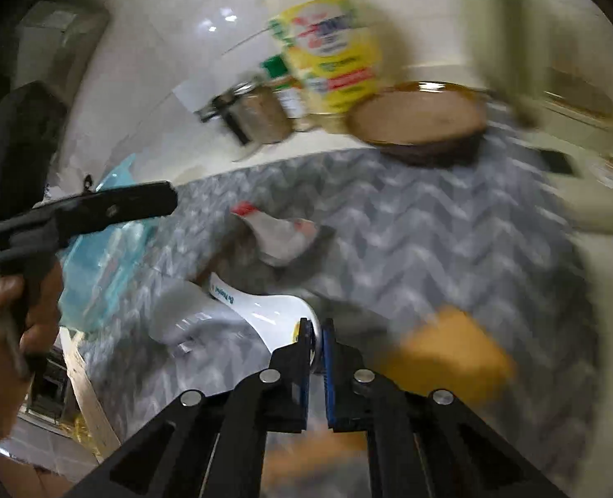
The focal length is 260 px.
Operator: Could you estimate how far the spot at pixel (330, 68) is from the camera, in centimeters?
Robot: It's about 20.4 centimeters away.
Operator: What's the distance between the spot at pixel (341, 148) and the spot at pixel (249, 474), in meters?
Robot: Just about 0.268 meters.
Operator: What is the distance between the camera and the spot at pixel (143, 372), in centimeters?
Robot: I'd say 18.9 centimeters.
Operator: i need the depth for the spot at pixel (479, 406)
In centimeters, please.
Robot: I'd estimate 8.0 centimeters.
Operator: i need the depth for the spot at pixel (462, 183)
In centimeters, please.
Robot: It's 15.7 centimeters away.
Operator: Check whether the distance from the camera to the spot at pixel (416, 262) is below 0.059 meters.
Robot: No
